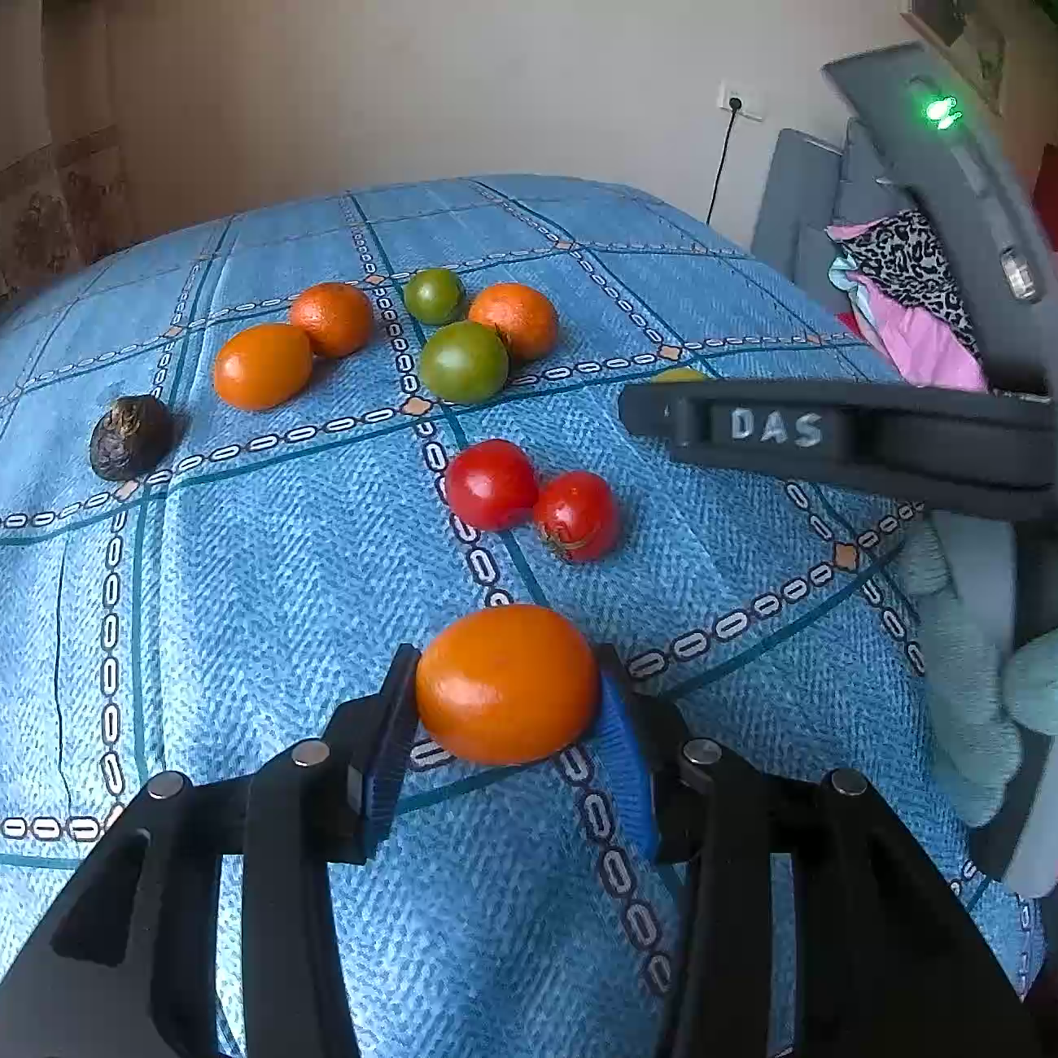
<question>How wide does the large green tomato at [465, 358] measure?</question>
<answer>3.3 cm</answer>
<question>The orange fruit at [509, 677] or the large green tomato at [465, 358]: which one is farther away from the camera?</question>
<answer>the large green tomato</answer>
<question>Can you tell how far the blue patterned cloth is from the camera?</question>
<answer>9.6 cm</answer>
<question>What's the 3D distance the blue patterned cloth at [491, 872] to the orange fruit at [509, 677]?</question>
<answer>4.9 cm</answer>
